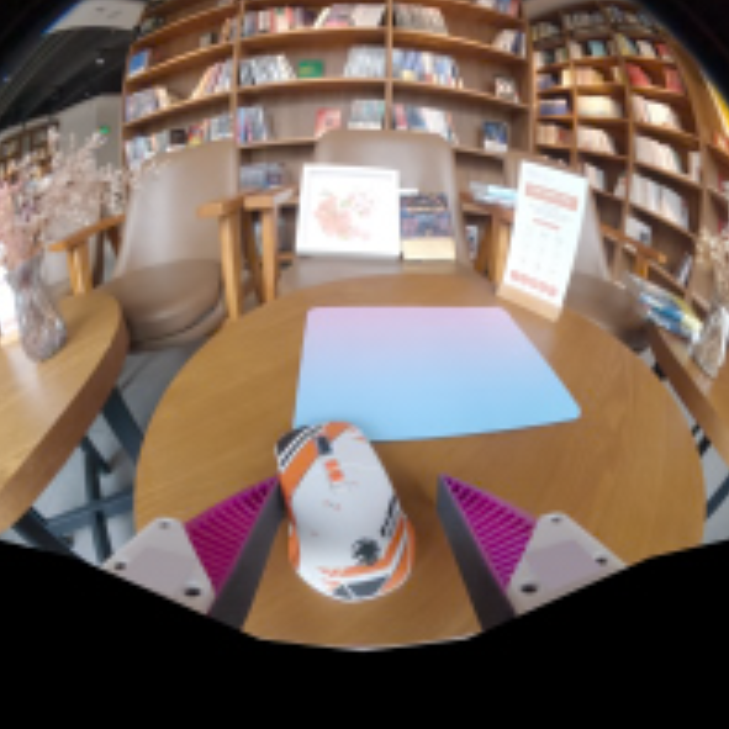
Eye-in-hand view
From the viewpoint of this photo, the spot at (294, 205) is 1679 millimetres away.
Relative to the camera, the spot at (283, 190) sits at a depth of 728 millimetres.
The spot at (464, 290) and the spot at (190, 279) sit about 672 millimetres from each other.
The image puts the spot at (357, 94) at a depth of 1439 millimetres.
